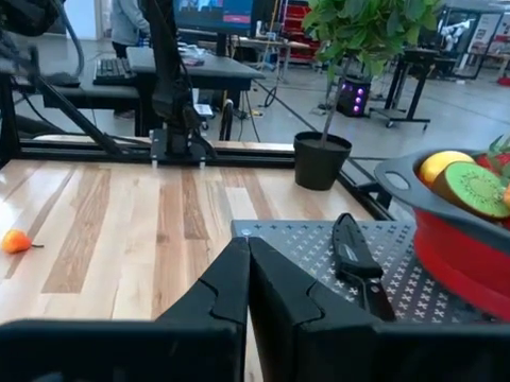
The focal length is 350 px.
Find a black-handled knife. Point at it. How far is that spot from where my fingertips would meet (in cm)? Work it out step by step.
Where the fingertips would meet: pixel (248, 251), depth ≈ 10.9 cm
Black-handled knife: pixel (357, 268), depth ≈ 26.7 cm
Forward = object depth − fingertip depth = 26.7 − 10.9 = 15.8 cm
Right of the fingertips ≈ 10.0 cm
Down from the fingertips ≈ 4.1 cm
Total distance = √(forward² + right² + down²) = √(15.8² + 10.0² + 4.1²) = 19.1 cm
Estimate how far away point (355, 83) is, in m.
4.77
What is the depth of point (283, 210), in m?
0.65
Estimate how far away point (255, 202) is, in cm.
66.9
